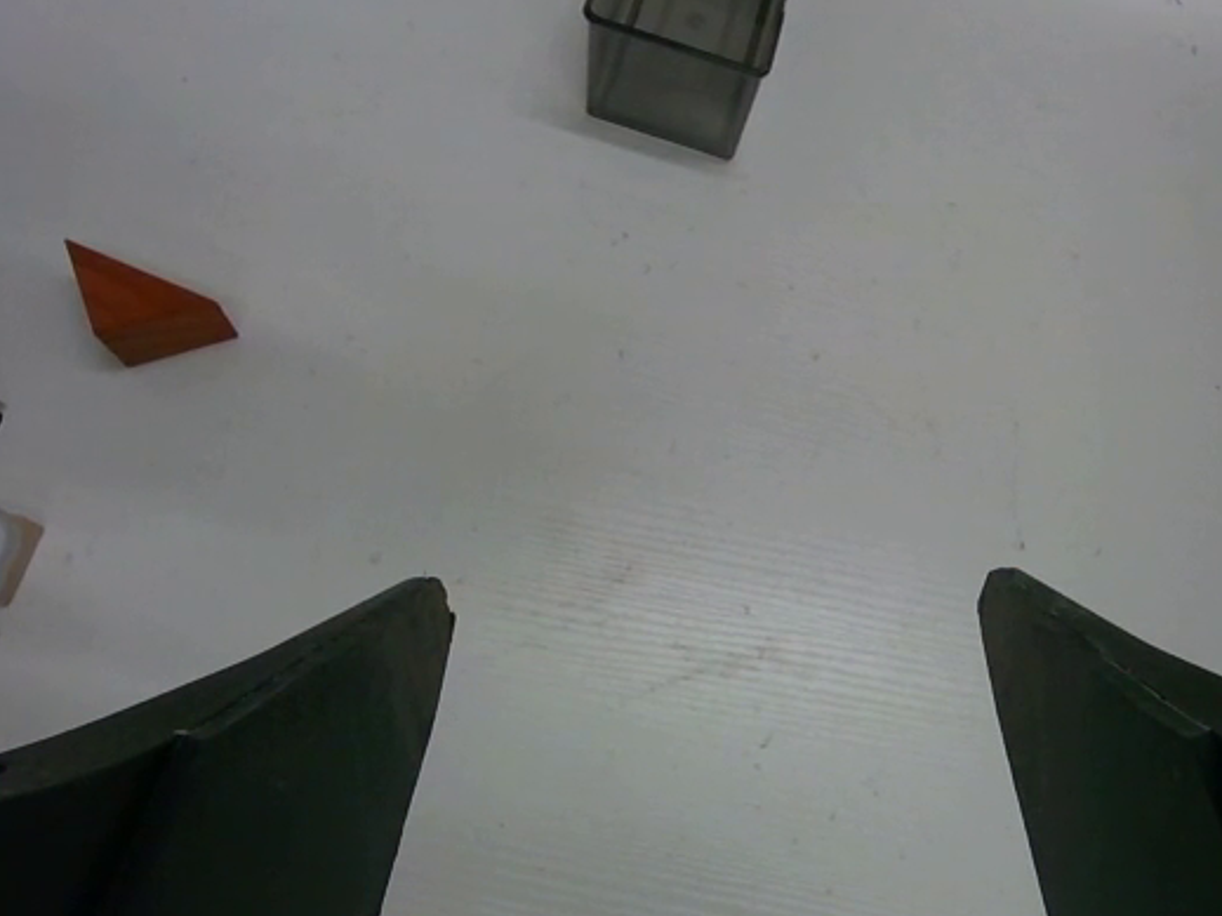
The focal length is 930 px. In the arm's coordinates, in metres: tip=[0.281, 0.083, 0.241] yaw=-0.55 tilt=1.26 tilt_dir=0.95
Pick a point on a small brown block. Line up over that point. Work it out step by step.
Small brown block: at (147, 319)
Going straight down, the gripper lands at: (615, 736)
Error right in the image ≈ -0.177 m
Error up in the image ≈ 0.140 m
Image right, in the arm's axes = (cos(yaw), sin(yaw)) = (cos(-0.55), sin(-0.55)) = (0.853, -0.523)
Image up, in the arm's axes = (-sin(yaw), cos(yaw)) = (0.523, 0.853)
Move = error right × image right + error up × image up = -0.177 × (0.853, -0.523) + 0.140 × (0.523, 0.853) = (-0.078, 0.212) m
Target = tip + move = (0.281, 0.083) + (-0.078, 0.212) = (0.203, 0.295) m
Distance to move = √((-0.078)² + 0.212²) = 0.226 m
Already lined up (within 0.02 m)? 0.226 ≥ 0.02, so no
